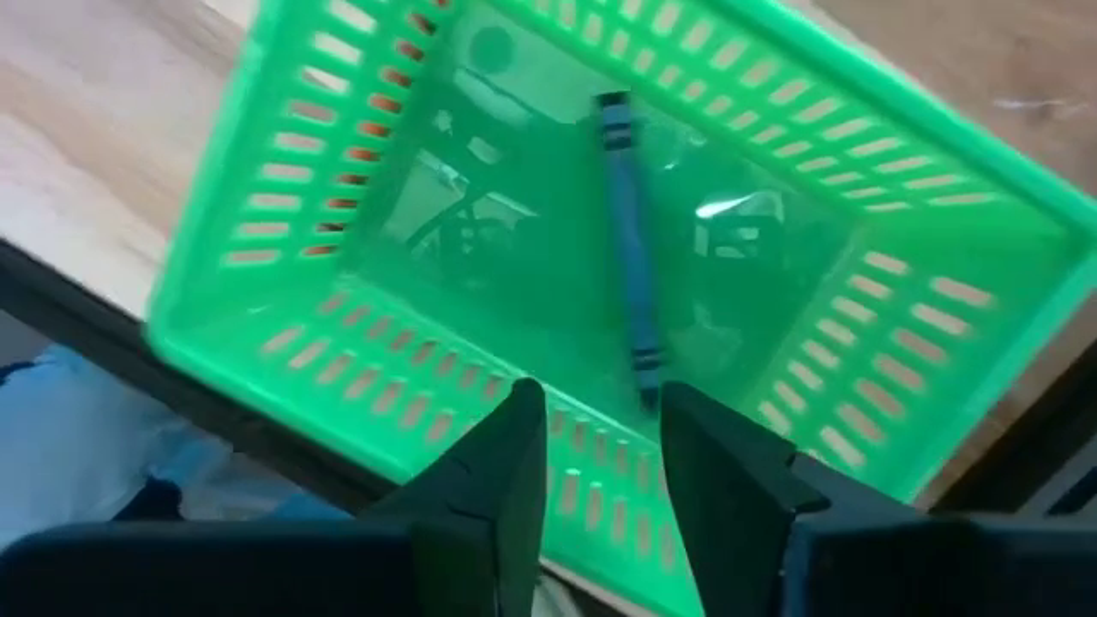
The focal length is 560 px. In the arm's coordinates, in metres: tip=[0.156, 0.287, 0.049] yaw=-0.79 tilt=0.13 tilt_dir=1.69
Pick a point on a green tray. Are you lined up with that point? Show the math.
Green tray: pixel (600, 256)
Where the gripper would land: (614, 316)
Gap right in the picture ≈ -0.004 m
Gap up in the picture ≈ 0.018 m
Picture right, in the arm's axes = (cos(yaw), sin(yaw)) = (cos(-0.79), sin(-0.79)) = (0.704, -0.710)
Picture up, in the arm's axes = (-sin(yaw), cos(yaw)) = (0.710, 0.704)
Move = gap right · picture right + gap up · picture up = -0.004 · (0.704, -0.710) + 0.018 · (0.710, 0.704) = (0.010, 0.016) m
Target = tip + move = (0.156, 0.287) + (0.010, 0.016) = (0.166, 0.303) m
Length of the move = √(0.010² + 0.016²) = 0.019 m
Lined up (within 0.02 m)? 0.019 < 0.02, so yes
